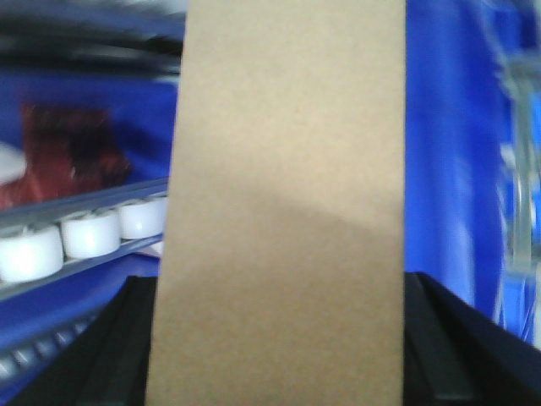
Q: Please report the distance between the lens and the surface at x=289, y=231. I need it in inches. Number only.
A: 3.3
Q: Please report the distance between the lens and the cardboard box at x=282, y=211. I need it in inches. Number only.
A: 3.3
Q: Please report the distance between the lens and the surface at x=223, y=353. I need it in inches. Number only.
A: 3.1
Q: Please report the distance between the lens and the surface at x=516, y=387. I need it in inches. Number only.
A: 2.4
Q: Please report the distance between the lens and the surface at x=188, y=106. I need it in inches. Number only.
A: 3.4
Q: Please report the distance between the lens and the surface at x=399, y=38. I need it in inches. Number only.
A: 3.6
